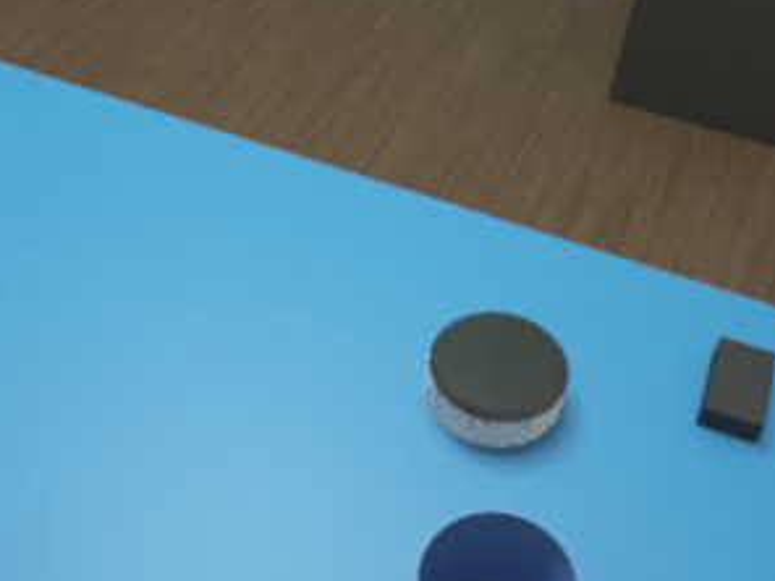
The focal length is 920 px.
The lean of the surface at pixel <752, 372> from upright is 90 deg.
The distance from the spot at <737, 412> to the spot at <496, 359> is 5.9 inches.
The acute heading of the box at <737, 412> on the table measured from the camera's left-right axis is 68 deg.
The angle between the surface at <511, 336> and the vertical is 90 deg.
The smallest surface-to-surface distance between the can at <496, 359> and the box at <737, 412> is 3.3 inches.
